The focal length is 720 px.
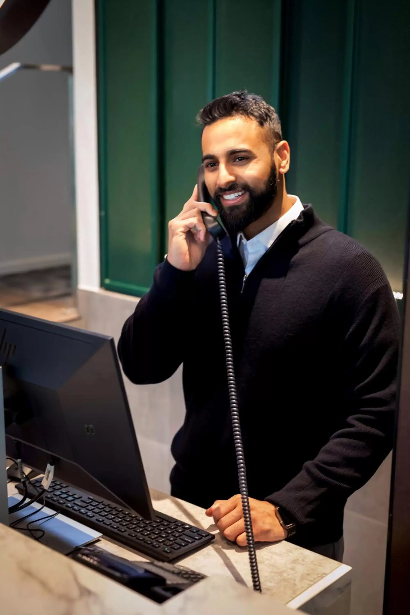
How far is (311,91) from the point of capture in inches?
103

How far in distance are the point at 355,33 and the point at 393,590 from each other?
187 cm

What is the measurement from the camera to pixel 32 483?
163cm

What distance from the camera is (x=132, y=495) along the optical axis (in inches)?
50.6

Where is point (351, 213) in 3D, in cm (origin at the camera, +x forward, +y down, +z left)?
(256, -34, -52)

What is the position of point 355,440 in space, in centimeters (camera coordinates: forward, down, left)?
(159, 30, -34)

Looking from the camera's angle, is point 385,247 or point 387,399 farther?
point 385,247

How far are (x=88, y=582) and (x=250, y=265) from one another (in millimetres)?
1235

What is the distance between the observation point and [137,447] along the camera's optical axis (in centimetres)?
123

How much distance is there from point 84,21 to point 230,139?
1981 millimetres

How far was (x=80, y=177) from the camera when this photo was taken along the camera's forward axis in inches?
139

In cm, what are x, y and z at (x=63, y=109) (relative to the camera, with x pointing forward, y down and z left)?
(714, -198, 142)

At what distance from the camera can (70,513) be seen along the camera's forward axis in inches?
59.2

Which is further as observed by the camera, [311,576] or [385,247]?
[385,247]

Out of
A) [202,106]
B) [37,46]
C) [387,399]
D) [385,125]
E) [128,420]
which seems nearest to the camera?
[128,420]

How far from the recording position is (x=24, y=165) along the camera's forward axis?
22.3 ft

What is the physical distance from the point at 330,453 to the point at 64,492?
601mm

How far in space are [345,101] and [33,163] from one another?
490cm

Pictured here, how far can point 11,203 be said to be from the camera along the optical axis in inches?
264

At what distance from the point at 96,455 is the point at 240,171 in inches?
31.0

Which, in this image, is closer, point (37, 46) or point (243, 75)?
point (243, 75)

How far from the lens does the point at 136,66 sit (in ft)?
10.5

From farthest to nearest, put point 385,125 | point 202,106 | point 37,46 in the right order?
point 37,46
point 202,106
point 385,125
